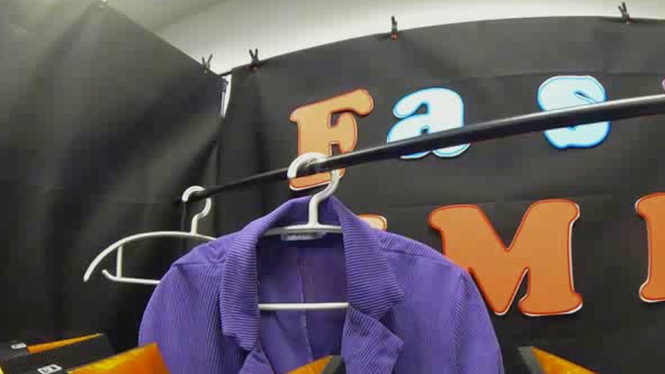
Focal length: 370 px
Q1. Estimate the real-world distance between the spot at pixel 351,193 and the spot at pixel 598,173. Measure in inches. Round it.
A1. 26

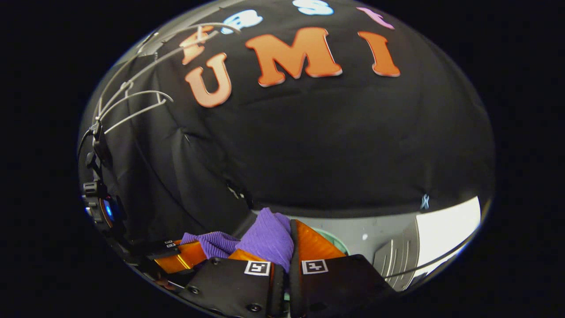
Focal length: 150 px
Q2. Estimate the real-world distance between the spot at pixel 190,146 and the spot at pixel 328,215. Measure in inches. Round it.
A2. 45

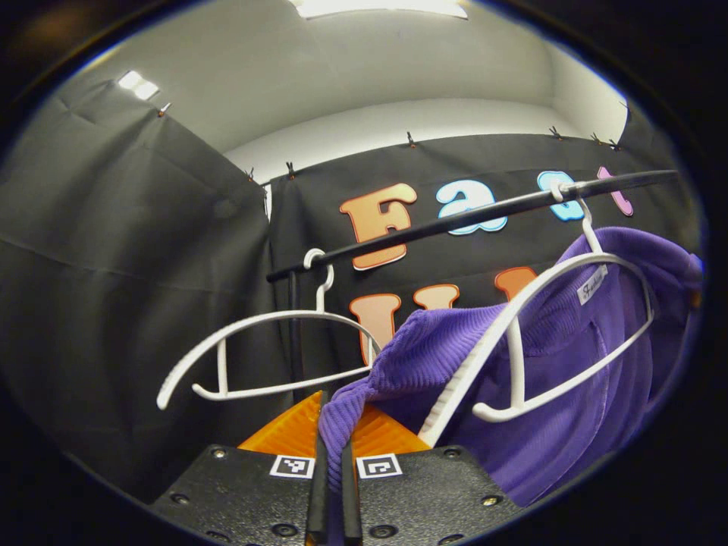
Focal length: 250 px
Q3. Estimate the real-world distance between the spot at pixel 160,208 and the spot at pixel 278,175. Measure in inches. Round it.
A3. 27

